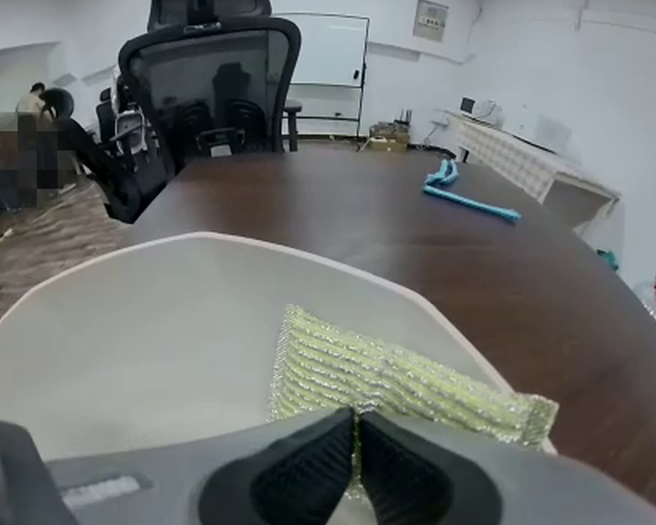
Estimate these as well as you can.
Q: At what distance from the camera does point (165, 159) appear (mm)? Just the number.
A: 802
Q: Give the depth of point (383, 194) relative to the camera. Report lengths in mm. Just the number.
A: 406
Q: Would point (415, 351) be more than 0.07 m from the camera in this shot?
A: Yes.
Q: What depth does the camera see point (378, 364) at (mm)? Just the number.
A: 108
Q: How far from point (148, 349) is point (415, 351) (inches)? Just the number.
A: 6.2
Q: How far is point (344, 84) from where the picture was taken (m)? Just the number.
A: 3.058
